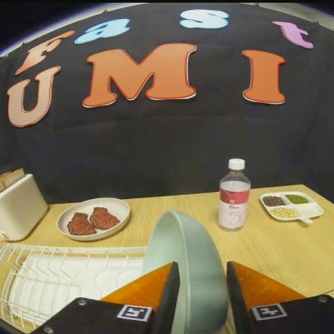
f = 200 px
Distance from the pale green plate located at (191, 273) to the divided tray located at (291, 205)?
roughly 45.0 cm
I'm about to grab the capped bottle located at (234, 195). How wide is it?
roughly 5.7 cm
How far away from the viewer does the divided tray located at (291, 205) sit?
roughly 48.1 cm
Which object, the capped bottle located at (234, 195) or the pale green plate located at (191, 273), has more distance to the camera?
the capped bottle
